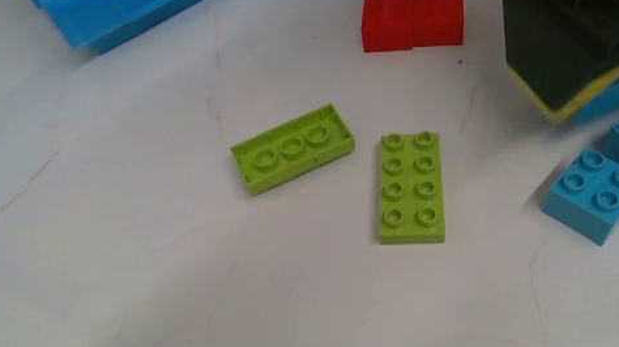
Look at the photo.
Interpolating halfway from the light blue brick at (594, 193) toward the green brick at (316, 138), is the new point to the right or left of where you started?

left

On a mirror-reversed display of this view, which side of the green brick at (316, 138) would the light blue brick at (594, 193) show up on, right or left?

left

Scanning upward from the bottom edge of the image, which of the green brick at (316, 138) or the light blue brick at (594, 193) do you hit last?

the green brick

